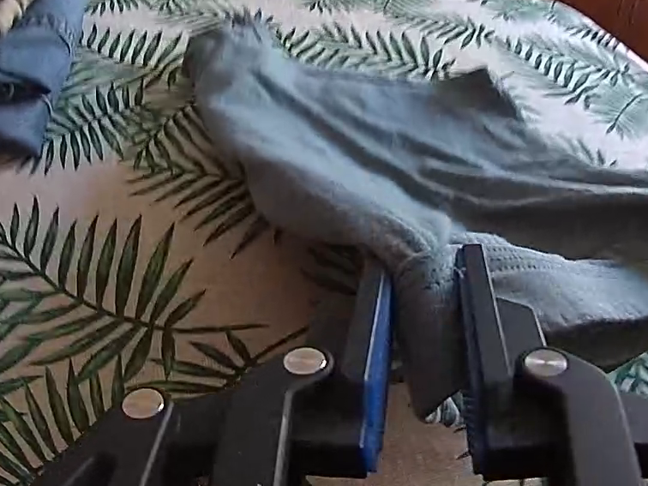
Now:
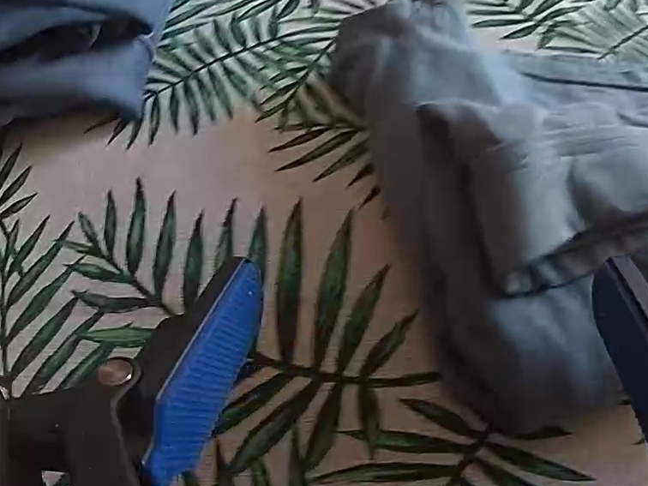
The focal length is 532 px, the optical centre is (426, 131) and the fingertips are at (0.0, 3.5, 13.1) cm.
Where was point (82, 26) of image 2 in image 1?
[3, 85]
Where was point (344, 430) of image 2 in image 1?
[151, 358]
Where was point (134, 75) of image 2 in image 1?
[36, 125]
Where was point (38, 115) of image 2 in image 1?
out of view
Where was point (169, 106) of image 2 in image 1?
[59, 149]
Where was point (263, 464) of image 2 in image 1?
[97, 375]
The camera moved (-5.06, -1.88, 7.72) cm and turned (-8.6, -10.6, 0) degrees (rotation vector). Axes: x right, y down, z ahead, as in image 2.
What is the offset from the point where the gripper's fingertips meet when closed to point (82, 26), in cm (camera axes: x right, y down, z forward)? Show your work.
Match in image 1: (3, 85)
Lens distortion: too large to triangulate
Depth ≈ 16.6 cm
Right of the camera ≈ -12.9 cm
Down from the camera ≈ -4.0 cm
From the fingertips = (right, down, depth) − fingertips = (-12.9, -4.0, 16.6) − (0.0, 3.5, 13.1) = (-12.9, -7.5, 3.5) cm
If I closed now, would that point be between the fingertips? no
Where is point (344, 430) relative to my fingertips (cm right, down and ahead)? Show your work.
Match in image 1: (151, 358)
Lens distortion: large, but it mostly cancels out here
With the camera's turn undone = (151, 358) rotated by (8.6, 10.6, 0) degrees = (276, 256)
Shift in y = 256 − 430 = -174 px
Pixels from centre = 256 − 131 = 125 px
Depth = (focal length × move down − pixels from centre × move ahead) ÷ shift = (532 × (-1.88) − 125 × 7.72) ÷ (-174) = (-1000.16 − 965) ÷ (-174) = -1965.16 ÷ (-174) = 11.3 cm
Right of the camera ≈ -2.0 cm
Down from the camera ≈ 7.2 cm
From the fingertips = (right, down, depth) − fingertips = (-2.0, 7.2, 11.3) − (0.0, 3.5, 13.1) = (-2.0, 3.7, -1.8) cm
If I closed now, would that point be between the fingertips? no
